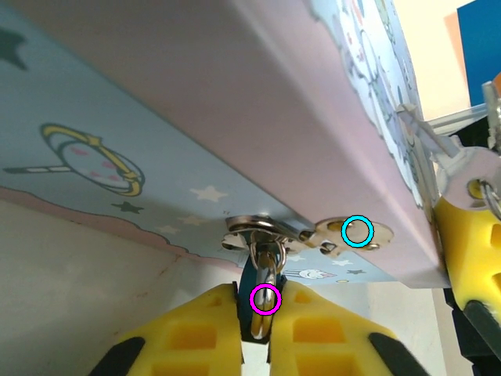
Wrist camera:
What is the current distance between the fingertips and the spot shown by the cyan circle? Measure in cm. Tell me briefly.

roughly 4 cm

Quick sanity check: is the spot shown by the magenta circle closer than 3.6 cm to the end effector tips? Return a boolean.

true

